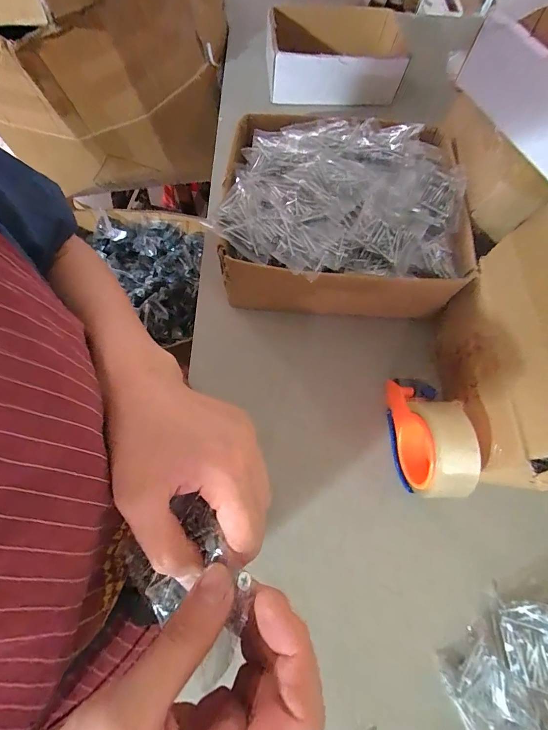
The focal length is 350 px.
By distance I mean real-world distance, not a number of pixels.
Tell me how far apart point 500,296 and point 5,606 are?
0.479m

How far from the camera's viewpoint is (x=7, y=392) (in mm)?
157

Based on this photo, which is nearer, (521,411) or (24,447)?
(24,447)

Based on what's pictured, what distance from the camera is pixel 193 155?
78.0cm

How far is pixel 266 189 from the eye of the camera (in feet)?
1.426

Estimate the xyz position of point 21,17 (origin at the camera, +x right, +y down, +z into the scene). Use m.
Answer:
(-0.360, -0.495, 0.454)

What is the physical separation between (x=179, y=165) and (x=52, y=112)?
0.279 meters

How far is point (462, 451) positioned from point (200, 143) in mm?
802

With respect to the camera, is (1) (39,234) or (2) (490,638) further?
(2) (490,638)

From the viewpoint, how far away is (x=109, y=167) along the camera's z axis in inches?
31.04

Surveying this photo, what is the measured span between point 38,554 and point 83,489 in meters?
0.031

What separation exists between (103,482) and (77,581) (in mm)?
45

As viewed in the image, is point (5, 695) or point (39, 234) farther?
point (39, 234)

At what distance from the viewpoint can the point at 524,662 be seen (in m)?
0.389

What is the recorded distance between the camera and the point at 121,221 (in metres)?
1.069

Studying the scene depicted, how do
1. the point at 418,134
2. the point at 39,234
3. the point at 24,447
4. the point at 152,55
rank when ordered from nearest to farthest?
the point at 24,447
the point at 39,234
the point at 418,134
the point at 152,55

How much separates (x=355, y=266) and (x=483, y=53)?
22.3 cm

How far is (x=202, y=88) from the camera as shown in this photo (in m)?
0.718

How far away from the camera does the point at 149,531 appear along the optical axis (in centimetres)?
18.7

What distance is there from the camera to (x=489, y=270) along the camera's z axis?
42.0 centimetres

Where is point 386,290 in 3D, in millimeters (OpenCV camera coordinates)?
(135, -92, 429)

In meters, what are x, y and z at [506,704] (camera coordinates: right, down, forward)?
(0.222, 0.323, 0.376)

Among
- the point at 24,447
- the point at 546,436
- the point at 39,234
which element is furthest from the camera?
the point at 546,436
